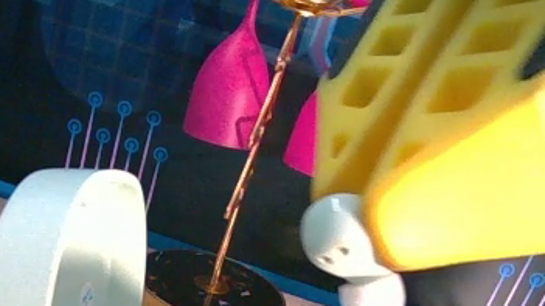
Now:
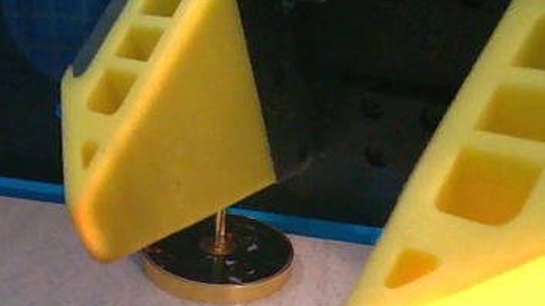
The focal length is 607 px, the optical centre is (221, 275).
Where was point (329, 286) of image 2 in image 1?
out of view
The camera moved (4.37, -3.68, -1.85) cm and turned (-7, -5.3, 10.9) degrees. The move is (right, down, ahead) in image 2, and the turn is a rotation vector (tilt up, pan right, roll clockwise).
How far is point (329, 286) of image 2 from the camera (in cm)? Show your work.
Match in image 1: out of view, so can't triangulate
Depth by eye ≈ 60.1 cm
